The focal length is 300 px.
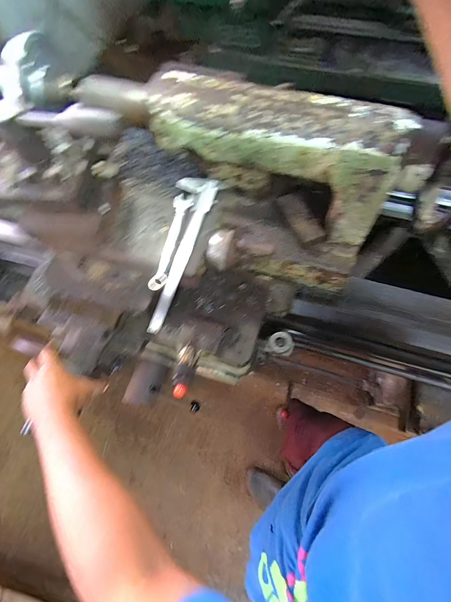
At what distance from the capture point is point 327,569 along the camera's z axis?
0.306 m

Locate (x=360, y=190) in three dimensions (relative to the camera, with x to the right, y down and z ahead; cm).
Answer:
(21.3, -17.4, 46.8)

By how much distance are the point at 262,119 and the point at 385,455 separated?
1.600 ft

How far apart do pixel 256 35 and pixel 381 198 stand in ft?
4.881

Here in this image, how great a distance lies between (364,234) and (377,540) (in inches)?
17.38

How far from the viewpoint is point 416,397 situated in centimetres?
101.4

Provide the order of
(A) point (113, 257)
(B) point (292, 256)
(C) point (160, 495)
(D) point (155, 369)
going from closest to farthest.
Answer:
(A) point (113, 257), (B) point (292, 256), (D) point (155, 369), (C) point (160, 495)

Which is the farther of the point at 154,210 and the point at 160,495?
the point at 160,495

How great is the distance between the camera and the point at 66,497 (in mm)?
324

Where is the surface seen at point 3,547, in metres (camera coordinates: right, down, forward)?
(-0.907, 1.008, 1.212)

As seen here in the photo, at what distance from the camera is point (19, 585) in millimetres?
1145

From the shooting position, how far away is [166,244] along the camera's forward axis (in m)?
0.497

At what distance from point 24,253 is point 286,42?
1.481 m

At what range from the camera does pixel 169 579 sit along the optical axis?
277 mm

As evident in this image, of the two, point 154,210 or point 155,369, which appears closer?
point 154,210

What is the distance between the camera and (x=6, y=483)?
1361 mm

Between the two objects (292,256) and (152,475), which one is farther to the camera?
(152,475)

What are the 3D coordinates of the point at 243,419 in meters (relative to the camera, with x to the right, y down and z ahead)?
(0.083, 0.544, 1.363)

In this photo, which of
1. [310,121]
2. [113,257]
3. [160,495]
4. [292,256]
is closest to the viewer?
[310,121]

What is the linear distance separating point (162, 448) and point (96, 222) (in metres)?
1.171

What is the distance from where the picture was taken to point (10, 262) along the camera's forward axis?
2.986ft

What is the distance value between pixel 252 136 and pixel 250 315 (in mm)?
304

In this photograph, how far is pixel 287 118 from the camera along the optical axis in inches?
17.17
